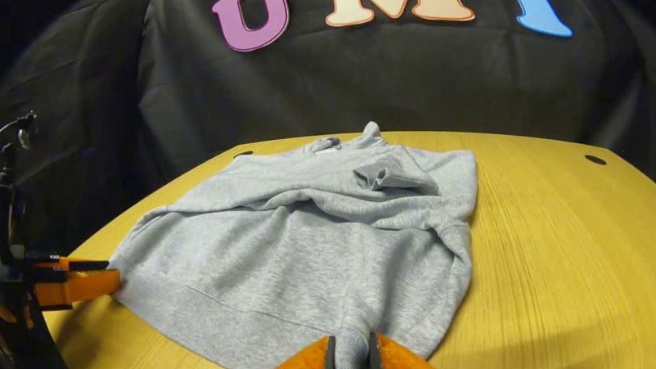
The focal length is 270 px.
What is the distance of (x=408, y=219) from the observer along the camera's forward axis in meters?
0.23

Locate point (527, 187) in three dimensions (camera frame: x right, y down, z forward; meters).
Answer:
(0.275, -0.008, 0.287)

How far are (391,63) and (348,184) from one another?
47.6 cm

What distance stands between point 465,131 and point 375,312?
61.7 cm

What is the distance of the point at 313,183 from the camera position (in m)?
0.30

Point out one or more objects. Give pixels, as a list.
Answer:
- worktop (586, 253)

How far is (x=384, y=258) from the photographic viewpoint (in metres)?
0.18

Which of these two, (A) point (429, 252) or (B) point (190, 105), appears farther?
(B) point (190, 105)

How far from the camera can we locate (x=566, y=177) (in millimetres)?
302

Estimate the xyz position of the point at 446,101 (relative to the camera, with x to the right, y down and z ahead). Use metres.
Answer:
(0.286, -0.251, 0.582)

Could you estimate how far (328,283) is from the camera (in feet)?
0.62

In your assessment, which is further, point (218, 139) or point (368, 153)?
point (218, 139)

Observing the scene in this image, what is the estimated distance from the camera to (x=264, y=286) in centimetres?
18.7

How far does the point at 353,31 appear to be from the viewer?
56.8cm

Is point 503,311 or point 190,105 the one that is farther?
point 190,105

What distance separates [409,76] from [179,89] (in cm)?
76.9

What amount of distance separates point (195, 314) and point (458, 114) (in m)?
0.69

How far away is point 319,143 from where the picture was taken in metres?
0.52
